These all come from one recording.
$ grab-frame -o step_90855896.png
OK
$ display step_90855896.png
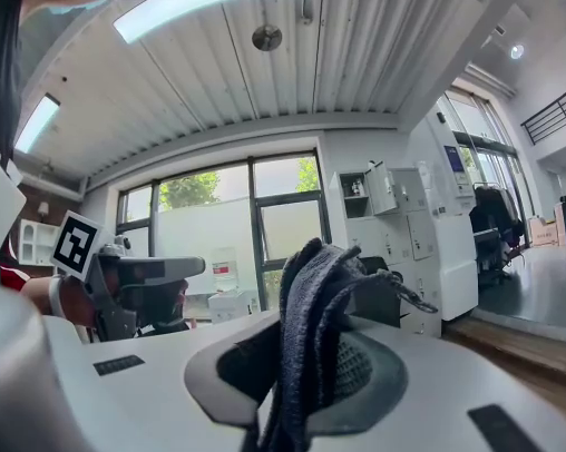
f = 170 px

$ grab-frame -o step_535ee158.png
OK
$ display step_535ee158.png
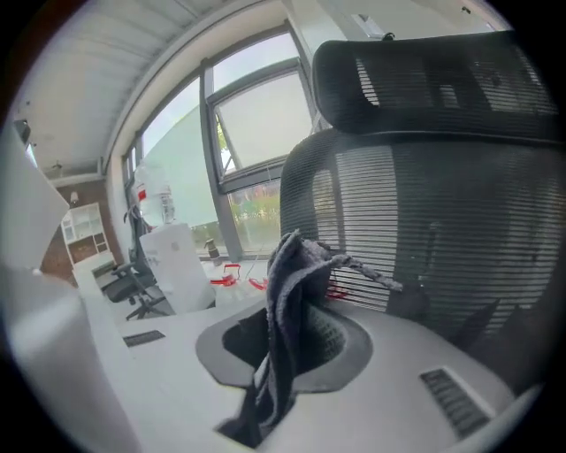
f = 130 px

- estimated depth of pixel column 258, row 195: 108 cm
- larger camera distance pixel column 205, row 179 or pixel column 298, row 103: pixel column 205, row 179
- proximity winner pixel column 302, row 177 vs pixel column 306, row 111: pixel column 302, row 177
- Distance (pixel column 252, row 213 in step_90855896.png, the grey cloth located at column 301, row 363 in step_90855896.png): 222 cm
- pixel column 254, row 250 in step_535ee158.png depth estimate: 127 cm
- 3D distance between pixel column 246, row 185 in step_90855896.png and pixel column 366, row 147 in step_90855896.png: 176 cm
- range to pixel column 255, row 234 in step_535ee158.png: 121 cm
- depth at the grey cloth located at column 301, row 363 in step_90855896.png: 7 cm
